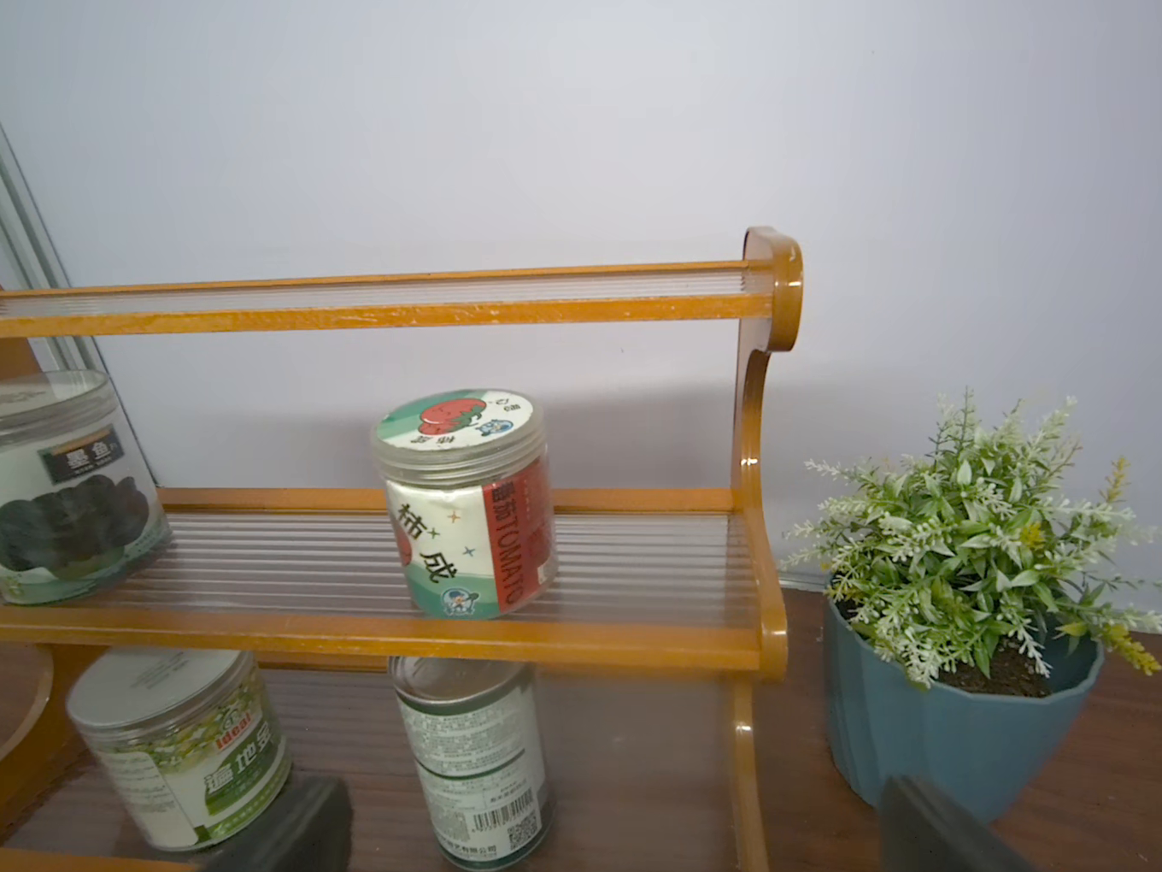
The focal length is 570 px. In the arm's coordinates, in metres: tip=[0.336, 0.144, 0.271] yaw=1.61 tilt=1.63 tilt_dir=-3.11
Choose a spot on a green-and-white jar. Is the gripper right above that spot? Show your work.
Green-and-white jar: at (183, 748)
Spot straight below the gripper: below the image
Gap right in the image ≈ -0.234 m
Gap up in the image ≈ 0.164 m
Image right, in the arm's axes = (cos(yaw), sin(yaw)) = (cos(1.61), sin(1.61)) = (-0.039, 0.999)
Image up, in the arm's axes = (-sin(yaw), cos(yaw)) = (-0.999, -0.039)
Move = gap right * image right + gap up * image up = -0.234 * (-0.039, 0.999) + 0.164 * (-0.999, -0.039) = (-0.155, -0.240) m
New position = tip + move = (0.336, 0.144) + (-0.155, -0.240) = (0.181, -0.096) m
Length of the move = sqrt((-0.155)^2 + (-0.240)^2) = 0.286 m
Lined up (within 0.02 m)? 0.286 >= 0.02, so no
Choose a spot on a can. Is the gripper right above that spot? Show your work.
Can: at (472, 759)
Spot straight below the gripper: below the image
Gap right in the image ≈ -0.070 m
Gap up in the image ≈ 0.144 m
Image right, in the arm's axes = (cos(yaw), sin(yaw)) = (cos(1.61), sin(1.61)) = (-0.039, 0.999)
Image up, in the arm's axes = (-sin(yaw), cos(yaw)) = (-0.999, -0.039)
Move = gap right * image right + gap up * image up = -0.070 * (-0.039, 0.999) + 0.144 * (-0.999, -0.039) = (-0.141, -0.076) m
New position = tip + move = (0.336, 0.144) + (-0.141, -0.076) = (0.195, 0.068) m
Length of the move = sqrt((-0.141)^2 + (-0.076)^2) = 0.160 m
Lined up (within 0.02 m)? 0.160 >= 0.02, so no
